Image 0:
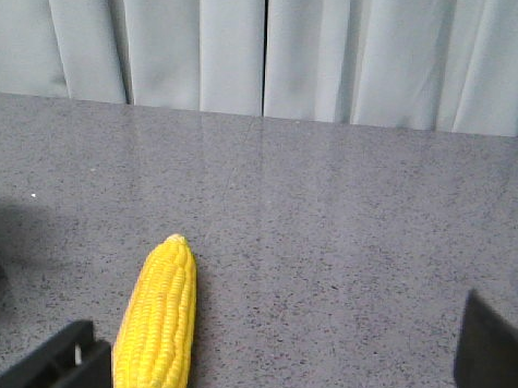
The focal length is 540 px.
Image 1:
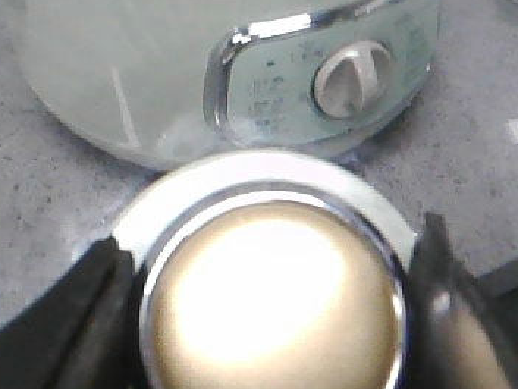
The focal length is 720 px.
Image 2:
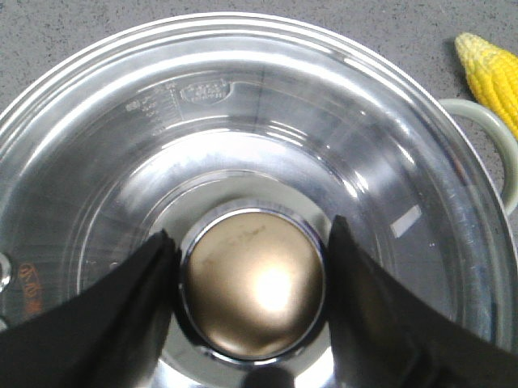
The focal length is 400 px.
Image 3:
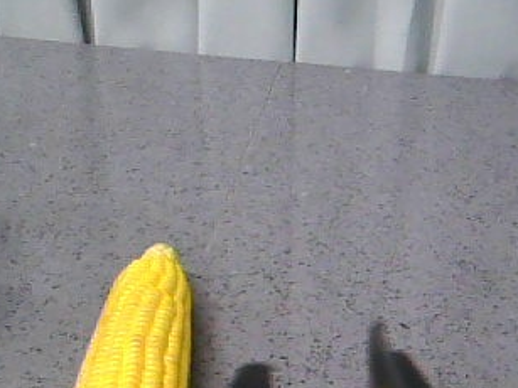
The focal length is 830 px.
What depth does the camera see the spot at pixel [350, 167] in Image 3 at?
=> About 0.607m.
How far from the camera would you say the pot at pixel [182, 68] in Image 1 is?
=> The pot at pixel [182, 68] in Image 1 sits about 0.307m away.
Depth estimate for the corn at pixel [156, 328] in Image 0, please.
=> It's about 0.343m away.
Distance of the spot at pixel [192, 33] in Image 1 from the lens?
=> That's 0.293m.
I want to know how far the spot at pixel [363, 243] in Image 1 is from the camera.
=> Around 0.112m.
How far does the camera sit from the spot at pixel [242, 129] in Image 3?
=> 0.656m or so.
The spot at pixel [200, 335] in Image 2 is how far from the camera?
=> The camera is 0.103m from the spot at pixel [200, 335] in Image 2.
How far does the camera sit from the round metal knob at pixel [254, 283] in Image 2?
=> Estimated at 0.105m.
